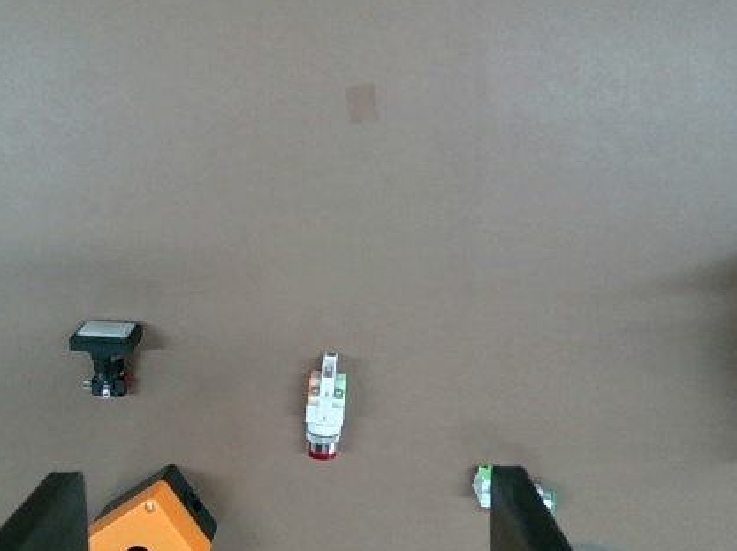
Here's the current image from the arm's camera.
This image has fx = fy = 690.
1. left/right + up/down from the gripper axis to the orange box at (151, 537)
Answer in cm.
left 13.3 centimeters, down 20.9 centimeters
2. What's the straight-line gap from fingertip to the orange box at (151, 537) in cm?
42.3 centimeters
